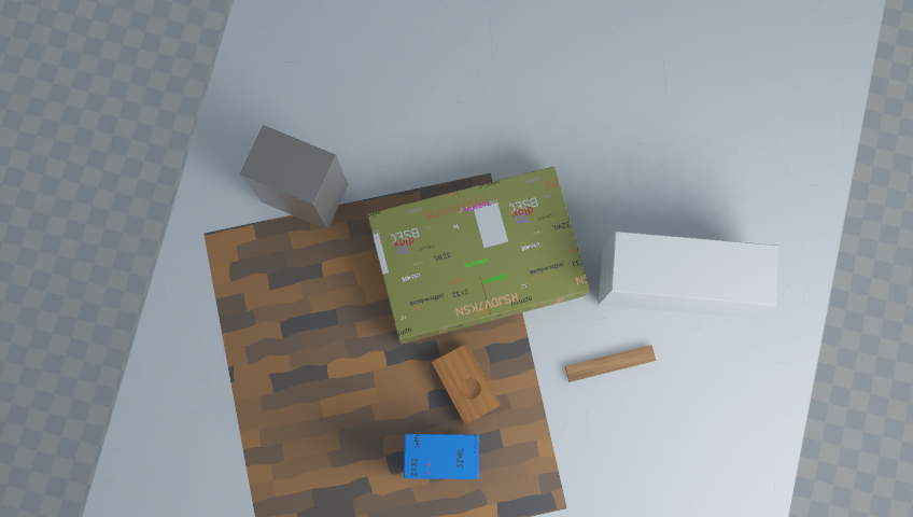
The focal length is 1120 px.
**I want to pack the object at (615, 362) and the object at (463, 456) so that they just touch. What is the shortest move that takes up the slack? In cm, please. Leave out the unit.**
11

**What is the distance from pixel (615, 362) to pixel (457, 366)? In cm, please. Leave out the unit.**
16

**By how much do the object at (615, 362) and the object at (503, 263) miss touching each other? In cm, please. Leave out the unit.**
7

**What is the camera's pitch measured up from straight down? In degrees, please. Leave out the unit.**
10

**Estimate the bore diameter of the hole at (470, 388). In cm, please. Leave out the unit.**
2

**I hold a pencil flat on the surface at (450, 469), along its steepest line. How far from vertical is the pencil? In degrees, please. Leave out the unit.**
90

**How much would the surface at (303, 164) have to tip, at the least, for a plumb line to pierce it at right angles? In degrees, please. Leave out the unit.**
0

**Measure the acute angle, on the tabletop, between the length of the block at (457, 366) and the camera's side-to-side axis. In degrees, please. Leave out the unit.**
62

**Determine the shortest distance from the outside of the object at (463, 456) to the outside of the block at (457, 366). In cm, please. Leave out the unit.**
1

